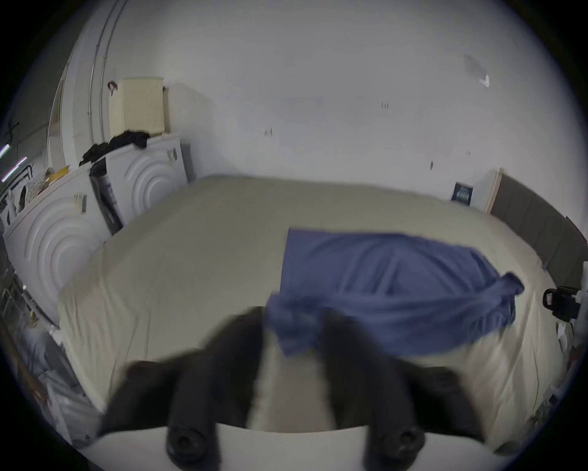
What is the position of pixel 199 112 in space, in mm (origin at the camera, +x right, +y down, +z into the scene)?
(-639, -832, 887)

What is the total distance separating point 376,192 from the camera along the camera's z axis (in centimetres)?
79.9

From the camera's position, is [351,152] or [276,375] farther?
[351,152]

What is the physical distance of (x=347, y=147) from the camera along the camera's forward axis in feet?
2.843

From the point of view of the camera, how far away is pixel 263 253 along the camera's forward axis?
415mm

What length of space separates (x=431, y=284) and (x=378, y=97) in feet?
3.041

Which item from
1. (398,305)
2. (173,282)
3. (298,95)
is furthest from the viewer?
(298,95)

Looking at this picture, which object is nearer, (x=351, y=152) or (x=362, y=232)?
(x=362, y=232)

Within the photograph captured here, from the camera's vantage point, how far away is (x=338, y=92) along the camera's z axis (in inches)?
27.83

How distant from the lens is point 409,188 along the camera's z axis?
2.937ft

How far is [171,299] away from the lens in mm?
287

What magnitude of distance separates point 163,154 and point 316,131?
91.5 cm

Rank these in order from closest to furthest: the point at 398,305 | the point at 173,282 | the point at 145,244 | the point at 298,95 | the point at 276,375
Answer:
1. the point at 276,375
2. the point at 398,305
3. the point at 173,282
4. the point at 145,244
5. the point at 298,95

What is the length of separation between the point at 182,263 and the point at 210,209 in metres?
0.294

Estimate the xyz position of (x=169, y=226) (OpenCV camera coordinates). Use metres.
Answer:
(-0.439, -0.034, 0.521)

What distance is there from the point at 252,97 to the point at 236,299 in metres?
1.055

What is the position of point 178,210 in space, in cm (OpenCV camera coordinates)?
(-47.4, -10.3, 62.0)

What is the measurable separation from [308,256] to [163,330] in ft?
1.123

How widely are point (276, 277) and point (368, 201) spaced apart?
0.542m

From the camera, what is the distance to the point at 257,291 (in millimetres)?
321

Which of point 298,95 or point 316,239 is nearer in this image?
point 316,239

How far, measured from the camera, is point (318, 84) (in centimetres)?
70.2

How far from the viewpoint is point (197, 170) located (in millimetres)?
1140
